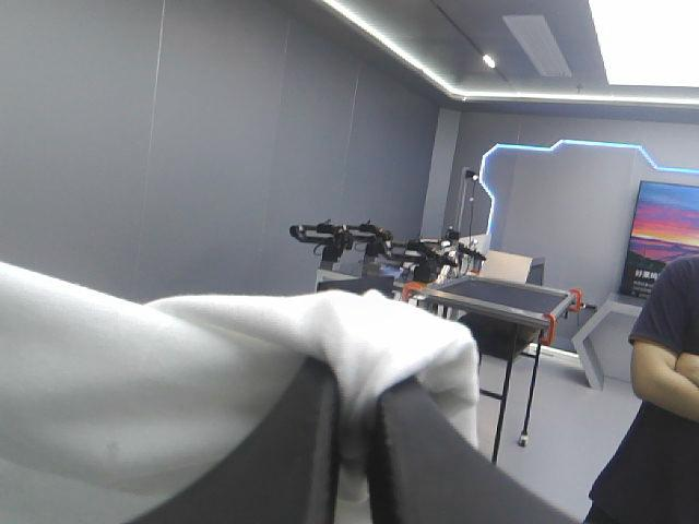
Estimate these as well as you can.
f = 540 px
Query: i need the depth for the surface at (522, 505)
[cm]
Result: I'd say 6.3 cm.
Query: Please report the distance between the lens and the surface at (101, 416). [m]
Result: Close to 0.130 m.
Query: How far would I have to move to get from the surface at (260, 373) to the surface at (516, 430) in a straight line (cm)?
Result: Around 378.0 cm, point to point.
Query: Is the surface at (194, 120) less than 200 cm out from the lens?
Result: no
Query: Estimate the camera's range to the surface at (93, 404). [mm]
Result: Somewhere near 130 mm.
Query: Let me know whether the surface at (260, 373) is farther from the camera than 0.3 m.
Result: no
